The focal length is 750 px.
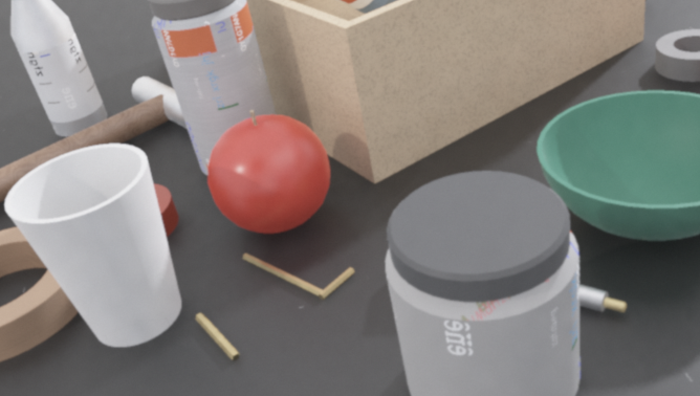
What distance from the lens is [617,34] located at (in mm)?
640

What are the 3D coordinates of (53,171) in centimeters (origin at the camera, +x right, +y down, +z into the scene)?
(-17.3, -1.6, 44.1)

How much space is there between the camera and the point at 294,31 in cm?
54.5

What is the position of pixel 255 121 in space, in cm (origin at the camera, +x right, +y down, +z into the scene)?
(-6.1, -5.0, 48.6)

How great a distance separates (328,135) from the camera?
577mm

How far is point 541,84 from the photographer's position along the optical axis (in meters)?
0.61

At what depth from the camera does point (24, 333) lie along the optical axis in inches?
17.93

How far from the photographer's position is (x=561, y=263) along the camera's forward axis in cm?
30.4

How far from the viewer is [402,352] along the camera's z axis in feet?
1.15

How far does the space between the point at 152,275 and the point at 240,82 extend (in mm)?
172

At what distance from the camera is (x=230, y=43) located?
0.52m

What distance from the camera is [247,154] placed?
472mm

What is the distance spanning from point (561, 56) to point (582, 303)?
275 mm

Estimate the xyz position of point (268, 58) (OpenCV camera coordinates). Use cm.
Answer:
(-6.6, -11.3, 60.6)
